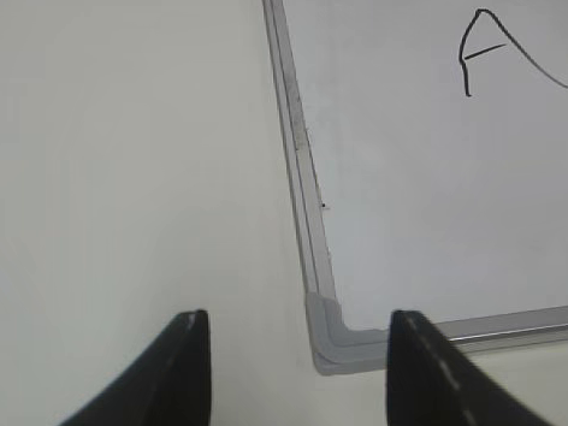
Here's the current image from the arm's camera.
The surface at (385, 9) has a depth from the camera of 540 mm.
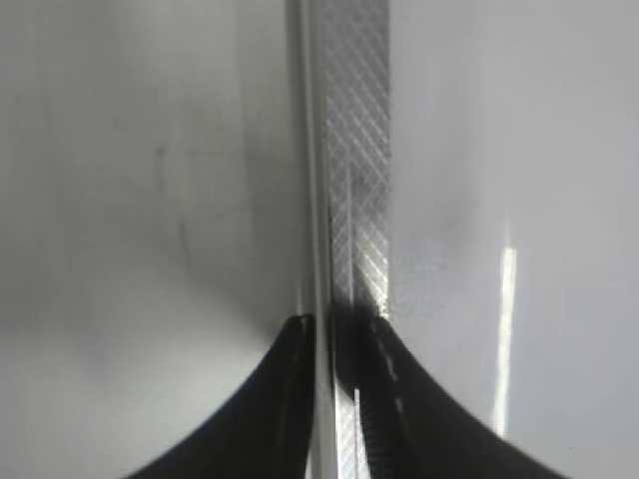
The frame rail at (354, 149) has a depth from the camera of 104 mm.
